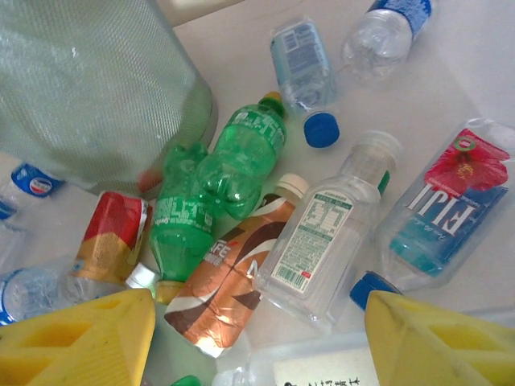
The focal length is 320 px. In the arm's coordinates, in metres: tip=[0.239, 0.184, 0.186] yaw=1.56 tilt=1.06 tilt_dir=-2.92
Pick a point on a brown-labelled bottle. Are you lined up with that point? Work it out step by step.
Brown-labelled bottle: at (234, 281)
Where the gripper would land, going straight down: (334, 344)
Error right in the image ≈ -0.069 m
Error up in the image ≈ 0.045 m
Image right, in the arm's axes = (cos(yaw), sin(yaw)) = (cos(1.56), sin(1.56)) = (0.011, 1.000)
Image up, in the arm's axes = (-sin(yaw), cos(yaw)) = (-1.000, 0.011)
Move = error right · image right + error up · image up = -0.069 · (0.011, 1.000) + 0.045 · (-1.000, 0.011) = (-0.046, -0.069) m
Target = tip + move = (0.239, 0.184) + (-0.046, -0.069) = (0.193, 0.115) m
Length of the move = √((-0.046)² + (-0.069)²) = 0.083 m
Lined up (within 0.02 m)? 0.083 ≥ 0.02, so no
